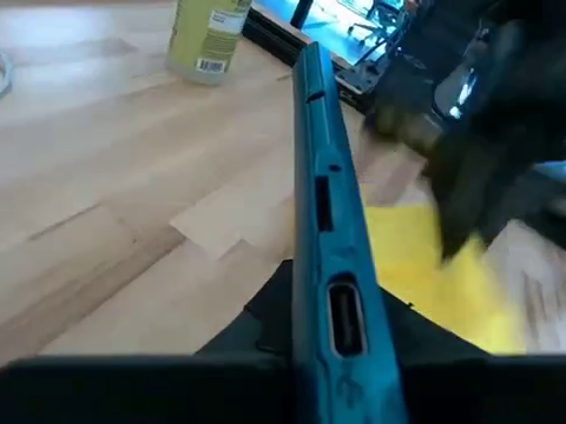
Depth reading at the point at (493, 263)?
16.8 inches
What's the camera's distance to the point at (261, 222)?
12.6 inches
Give the depth of the point at (25, 224) relative to the camera.
8.9 inches
